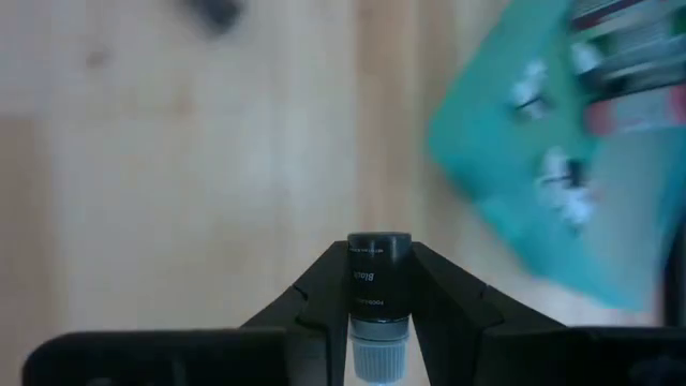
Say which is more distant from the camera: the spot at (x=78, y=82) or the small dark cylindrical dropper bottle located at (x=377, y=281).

The spot at (x=78, y=82)

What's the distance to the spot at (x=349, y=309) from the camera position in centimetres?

9.3 centimeters

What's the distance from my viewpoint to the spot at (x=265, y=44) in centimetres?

17.2 centimeters

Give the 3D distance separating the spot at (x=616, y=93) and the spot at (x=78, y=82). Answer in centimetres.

38.1 centimeters

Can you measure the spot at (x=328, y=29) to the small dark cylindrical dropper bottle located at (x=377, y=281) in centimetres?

15.0 centimeters

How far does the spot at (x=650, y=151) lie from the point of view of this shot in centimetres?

31.1 centimeters

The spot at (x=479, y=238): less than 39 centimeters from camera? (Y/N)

Y

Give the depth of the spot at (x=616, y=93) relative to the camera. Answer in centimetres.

30.0 centimeters

